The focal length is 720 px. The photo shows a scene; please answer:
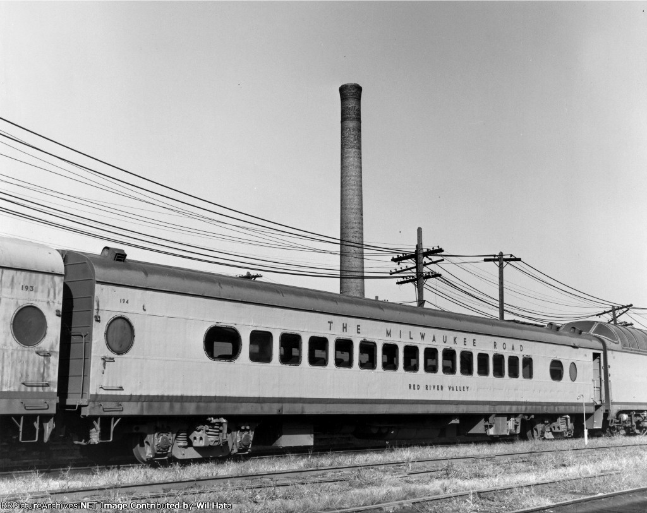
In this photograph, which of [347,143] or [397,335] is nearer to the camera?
[397,335]

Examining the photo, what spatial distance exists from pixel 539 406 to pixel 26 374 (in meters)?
15.4

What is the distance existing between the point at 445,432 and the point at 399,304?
4605 mm

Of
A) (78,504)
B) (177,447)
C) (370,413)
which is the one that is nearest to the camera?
(78,504)

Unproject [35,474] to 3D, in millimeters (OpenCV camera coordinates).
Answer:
(-4489, 3398, 11141)

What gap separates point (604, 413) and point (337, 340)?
545 inches

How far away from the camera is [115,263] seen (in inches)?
481

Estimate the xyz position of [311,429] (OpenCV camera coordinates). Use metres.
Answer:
(-0.26, 3.81, 15.71)

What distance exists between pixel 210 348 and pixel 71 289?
273cm

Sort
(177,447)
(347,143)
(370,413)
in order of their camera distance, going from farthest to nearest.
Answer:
(347,143) > (370,413) > (177,447)

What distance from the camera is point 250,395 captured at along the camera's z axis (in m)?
13.8

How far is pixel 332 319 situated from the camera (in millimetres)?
15516

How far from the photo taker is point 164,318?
12562 mm

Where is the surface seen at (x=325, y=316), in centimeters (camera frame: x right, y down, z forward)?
(5, 128, 1536)

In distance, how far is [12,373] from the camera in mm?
10672

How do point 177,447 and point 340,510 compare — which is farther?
point 177,447

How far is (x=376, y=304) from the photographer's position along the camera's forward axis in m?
16.7

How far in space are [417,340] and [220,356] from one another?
588 cm

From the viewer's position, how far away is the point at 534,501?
1095 centimetres

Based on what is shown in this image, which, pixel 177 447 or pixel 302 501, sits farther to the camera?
pixel 177 447

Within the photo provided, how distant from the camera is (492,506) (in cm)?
1080

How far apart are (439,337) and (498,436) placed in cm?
679

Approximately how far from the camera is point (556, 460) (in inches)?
650
